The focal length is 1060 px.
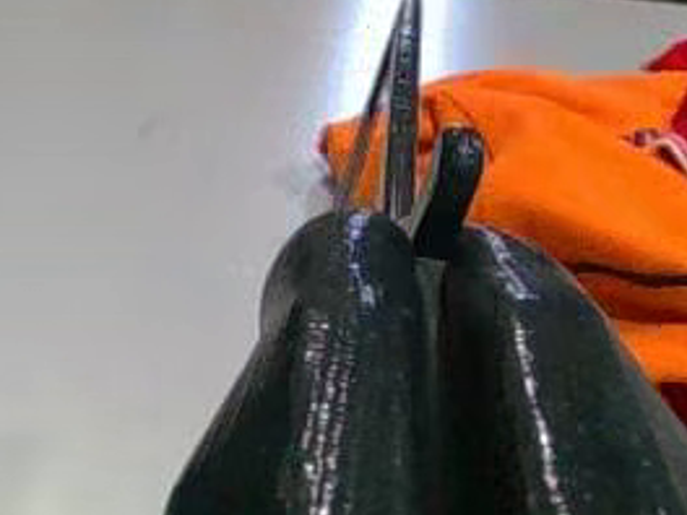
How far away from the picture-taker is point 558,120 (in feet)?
1.209

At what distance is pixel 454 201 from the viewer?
3.84 inches

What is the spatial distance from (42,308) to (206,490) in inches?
10.91

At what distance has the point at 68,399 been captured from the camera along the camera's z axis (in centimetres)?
28.9

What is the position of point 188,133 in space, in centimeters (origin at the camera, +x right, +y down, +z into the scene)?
(-7.0, -5.6, 47.6)

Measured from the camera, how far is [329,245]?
0.086 meters

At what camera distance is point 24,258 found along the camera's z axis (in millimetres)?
357

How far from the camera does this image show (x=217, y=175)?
43.8 cm

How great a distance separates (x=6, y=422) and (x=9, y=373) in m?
0.023

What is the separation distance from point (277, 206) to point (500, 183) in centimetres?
11.6

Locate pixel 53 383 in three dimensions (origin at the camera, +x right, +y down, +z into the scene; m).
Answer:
(-0.079, 0.034, 0.294)

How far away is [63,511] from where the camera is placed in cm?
25.1

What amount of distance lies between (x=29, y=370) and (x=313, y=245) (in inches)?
9.11

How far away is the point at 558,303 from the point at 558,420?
0.013 meters

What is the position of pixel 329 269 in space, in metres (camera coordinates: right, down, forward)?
(-0.001, 0.001, 0.082)

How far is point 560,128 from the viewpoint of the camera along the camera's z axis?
0.361 m

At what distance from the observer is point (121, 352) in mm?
312

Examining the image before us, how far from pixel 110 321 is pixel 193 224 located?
0.244 ft
